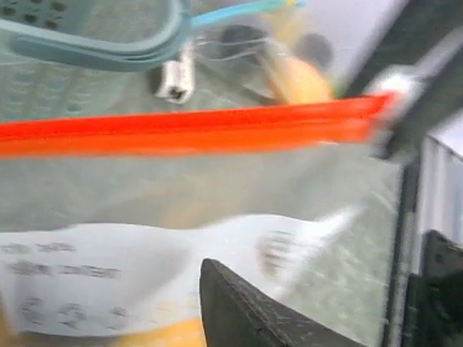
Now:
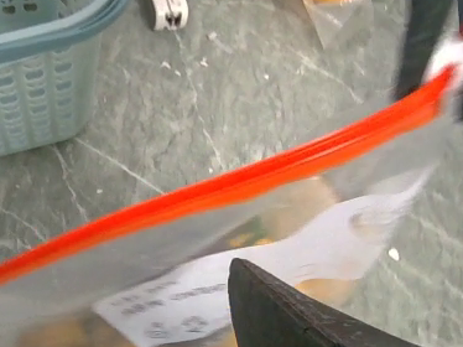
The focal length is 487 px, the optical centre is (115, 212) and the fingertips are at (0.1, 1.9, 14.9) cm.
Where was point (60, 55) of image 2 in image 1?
[90, 75]
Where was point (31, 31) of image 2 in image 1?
[76, 40]
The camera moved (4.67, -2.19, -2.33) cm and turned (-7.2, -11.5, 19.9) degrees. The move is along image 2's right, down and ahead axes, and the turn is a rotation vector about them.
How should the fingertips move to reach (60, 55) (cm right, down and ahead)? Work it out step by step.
Same point in image 1: (90, 75)
Lens distortion: small
Corrected for the turn = (90, 75) rotated by (7.2, 11.5, -19.9) degrees = (129, 8)
Shift in x = 129 − 60 = 69 px
Pixels from centre = 129 − 115 = 14 px
Depth = (focal length × move right − pixels from centre × move ahead) / shift = (487 × 4.67 − 14 × (-2.33)) / 69 = (2274.29 − (-32.62)) / 69 = 2306.91 / 69 = 33.4 cm
Right of the camera = (x − centre x) × depth / focal length = (60 − 115) × 33.4 / 487 = -3.8 cm
Down from the camera = (y − centre y) × depth / focal length = (55 − 212) × 33.4 / 487 = -10.8 cm
Offset = (right, down, depth) − fingertips = (-3.8, -10.8, 33.4) − (0.1, 1.9, 14.9) = (-3.9, -12.7, 18.5) cm
Between the fingers? no
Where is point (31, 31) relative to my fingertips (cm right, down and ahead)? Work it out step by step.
Same point in image 1: (76, 40)
Lens distortion: small
Corrected for the turn = (76, 40) rotated by (7.2, 11.5, -19.9) degrees = (103, -22)
Shift in x = 103 − 31 = 72 px
Pixels from centre = 103 − 115 = -12 px
Depth = (focal length × move right − pixels from centre × move ahead) / shift = (487 × 4.67 − (-12) × (-2.33)) / 72 = (2274.29 − 27.96) / 72 = 2246.33 / 72 = 31.2 cm
Right of the camera = (x − centre x) × depth / focal length = (31 − 115) × 31.2 / 487 = -5.4 cm
Down from the camera = (y − centre y) × depth / focal length = (31 − 212) × 31.2 / 487 = -11.6 cm
Offset = (right, down, depth) − fingertips = (-5.4, -11.6, 31.2) − (0.1, 1.9, 14.9) = (-5.5, -13.5, 16.3) cm
Between the fingers? no
